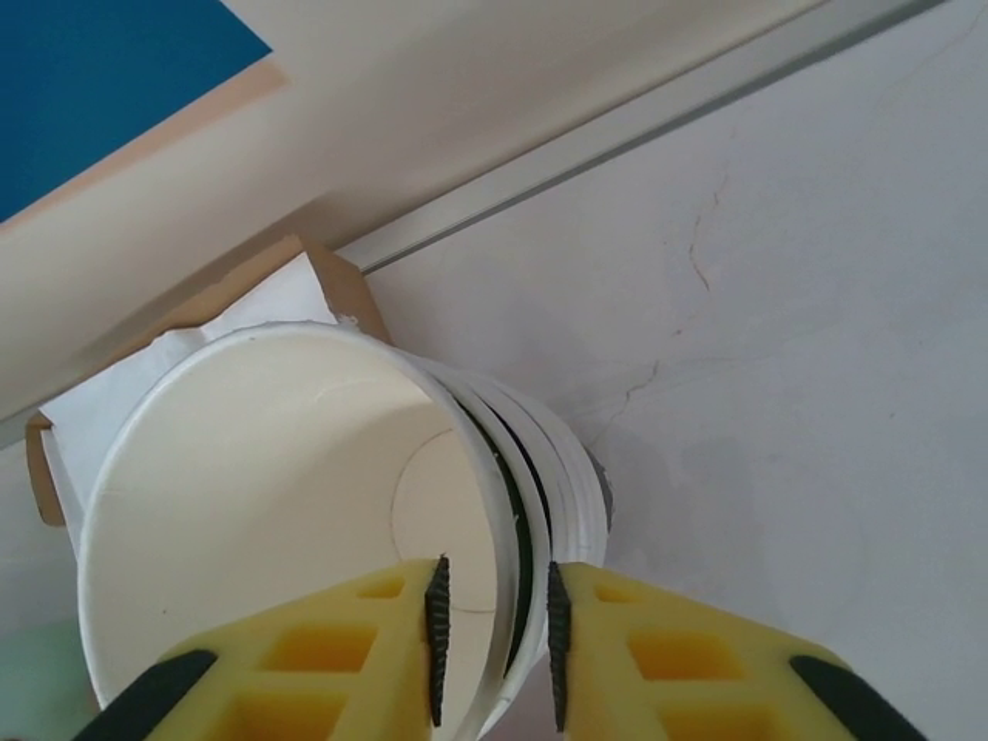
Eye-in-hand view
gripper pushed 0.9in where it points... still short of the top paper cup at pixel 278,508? Yes.
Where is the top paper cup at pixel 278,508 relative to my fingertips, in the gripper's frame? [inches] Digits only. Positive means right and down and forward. -2, 1, 2
